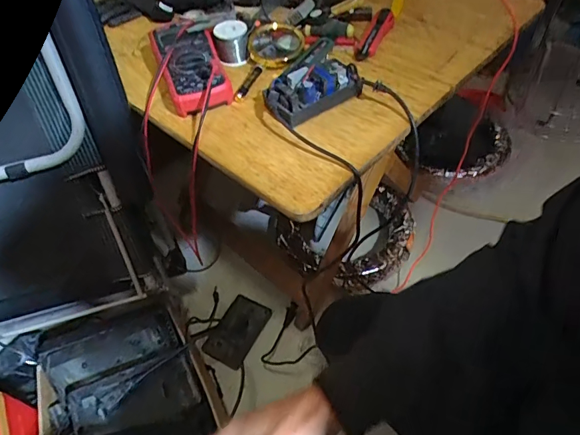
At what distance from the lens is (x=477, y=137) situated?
119.1 cm

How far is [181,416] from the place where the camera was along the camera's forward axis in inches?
27.24

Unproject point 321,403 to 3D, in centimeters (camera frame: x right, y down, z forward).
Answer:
(2.6, 15.2, 35.6)

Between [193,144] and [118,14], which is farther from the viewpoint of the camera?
[118,14]

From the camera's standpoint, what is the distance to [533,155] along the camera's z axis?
130.0cm

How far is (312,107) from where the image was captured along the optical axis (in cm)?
58.3

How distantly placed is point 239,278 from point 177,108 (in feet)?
1.83

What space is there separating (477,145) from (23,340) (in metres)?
1.17

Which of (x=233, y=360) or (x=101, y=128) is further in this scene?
(x=233, y=360)

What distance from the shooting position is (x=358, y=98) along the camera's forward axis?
61.8cm

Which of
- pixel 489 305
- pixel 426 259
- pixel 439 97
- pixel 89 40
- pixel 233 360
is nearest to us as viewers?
pixel 489 305

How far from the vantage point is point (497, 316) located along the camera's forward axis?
0.34 m

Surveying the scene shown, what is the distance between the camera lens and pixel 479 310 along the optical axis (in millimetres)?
351

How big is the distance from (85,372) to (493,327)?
0.71 meters

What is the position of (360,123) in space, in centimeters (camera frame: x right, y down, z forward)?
(9.5, -12.7, 58.9)

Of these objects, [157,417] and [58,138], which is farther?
[157,417]

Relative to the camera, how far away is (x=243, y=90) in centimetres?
62.2

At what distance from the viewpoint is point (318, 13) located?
69.8 centimetres

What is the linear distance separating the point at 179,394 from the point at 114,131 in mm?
452

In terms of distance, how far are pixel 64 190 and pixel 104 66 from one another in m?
0.22

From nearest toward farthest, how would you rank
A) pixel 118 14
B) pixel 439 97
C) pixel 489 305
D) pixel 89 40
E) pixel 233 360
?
pixel 489 305 < pixel 89 40 < pixel 439 97 < pixel 118 14 < pixel 233 360

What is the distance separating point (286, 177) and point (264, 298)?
0.57 m

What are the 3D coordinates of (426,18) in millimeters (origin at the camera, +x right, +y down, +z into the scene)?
(216, -316, 692)
